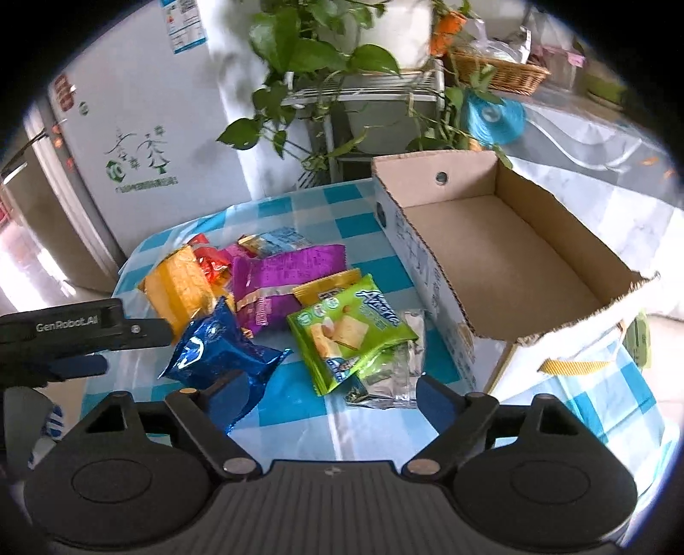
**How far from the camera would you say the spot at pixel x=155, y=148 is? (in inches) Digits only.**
18.6

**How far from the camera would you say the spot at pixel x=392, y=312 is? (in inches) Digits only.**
9.1

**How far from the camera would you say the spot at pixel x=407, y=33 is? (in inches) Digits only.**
13.0

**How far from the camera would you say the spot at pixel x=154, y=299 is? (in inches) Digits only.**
10.3

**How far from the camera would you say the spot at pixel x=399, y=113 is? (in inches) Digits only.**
22.8

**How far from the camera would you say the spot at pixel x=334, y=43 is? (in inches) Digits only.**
12.3

